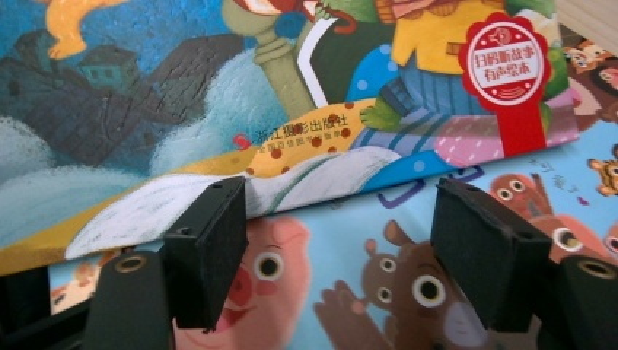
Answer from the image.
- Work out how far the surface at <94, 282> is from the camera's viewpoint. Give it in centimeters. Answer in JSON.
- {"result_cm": 9.7}
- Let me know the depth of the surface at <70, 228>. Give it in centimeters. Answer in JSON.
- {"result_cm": 10.1}
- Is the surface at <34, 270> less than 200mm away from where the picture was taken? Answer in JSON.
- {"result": true}
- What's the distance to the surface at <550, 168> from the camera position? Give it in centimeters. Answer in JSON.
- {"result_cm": 12.1}
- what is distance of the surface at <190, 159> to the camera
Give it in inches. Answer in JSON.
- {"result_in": 3.8}
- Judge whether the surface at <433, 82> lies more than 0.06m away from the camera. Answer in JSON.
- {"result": true}
